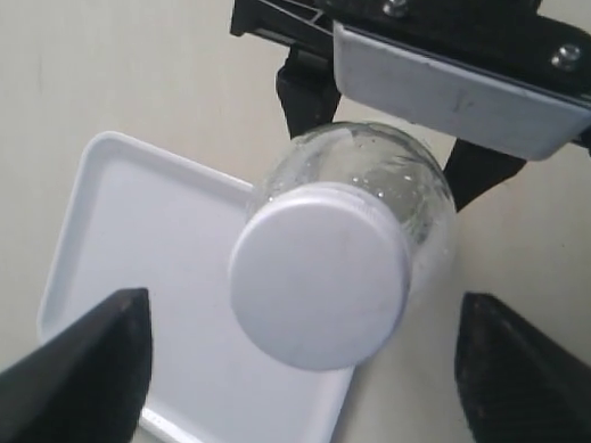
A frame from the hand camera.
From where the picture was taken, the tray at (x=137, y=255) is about 43.0 cm away.
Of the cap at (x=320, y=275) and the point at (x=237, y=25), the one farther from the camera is the point at (x=237, y=25).
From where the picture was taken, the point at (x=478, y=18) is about 14.5 cm away.
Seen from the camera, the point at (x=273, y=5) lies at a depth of 22.8 cm.
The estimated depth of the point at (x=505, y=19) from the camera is 14.5 cm.
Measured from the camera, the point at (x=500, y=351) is 9.9 cm away.
